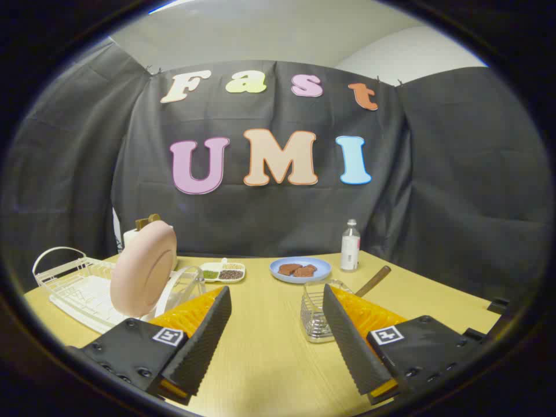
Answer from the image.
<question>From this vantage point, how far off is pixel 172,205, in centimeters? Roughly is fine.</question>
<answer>80 cm</answer>
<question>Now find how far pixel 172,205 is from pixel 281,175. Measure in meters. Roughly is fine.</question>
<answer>0.55 m</answer>
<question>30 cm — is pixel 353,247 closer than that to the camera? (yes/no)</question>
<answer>no</answer>
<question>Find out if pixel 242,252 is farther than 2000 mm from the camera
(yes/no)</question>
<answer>no</answer>
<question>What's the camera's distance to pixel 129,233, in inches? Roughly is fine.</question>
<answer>16 in</answer>
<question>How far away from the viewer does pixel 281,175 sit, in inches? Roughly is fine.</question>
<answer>35 in</answer>
